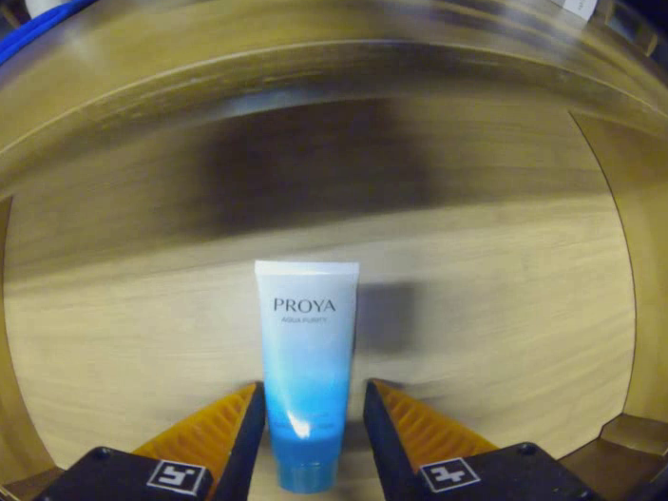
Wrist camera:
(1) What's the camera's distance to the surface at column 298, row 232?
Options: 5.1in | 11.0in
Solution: 5.1in
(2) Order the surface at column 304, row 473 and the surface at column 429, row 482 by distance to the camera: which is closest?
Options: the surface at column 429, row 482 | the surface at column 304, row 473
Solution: the surface at column 429, row 482
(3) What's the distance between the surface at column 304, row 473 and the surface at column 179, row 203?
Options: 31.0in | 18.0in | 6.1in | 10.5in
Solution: 6.1in
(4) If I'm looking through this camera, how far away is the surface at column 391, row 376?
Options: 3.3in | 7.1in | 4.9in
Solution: 4.9in
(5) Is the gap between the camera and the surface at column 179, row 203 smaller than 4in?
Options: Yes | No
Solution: No
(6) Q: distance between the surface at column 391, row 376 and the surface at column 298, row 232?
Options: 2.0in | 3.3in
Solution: 3.3in
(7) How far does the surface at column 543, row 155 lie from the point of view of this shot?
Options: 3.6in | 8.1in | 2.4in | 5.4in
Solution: 5.4in
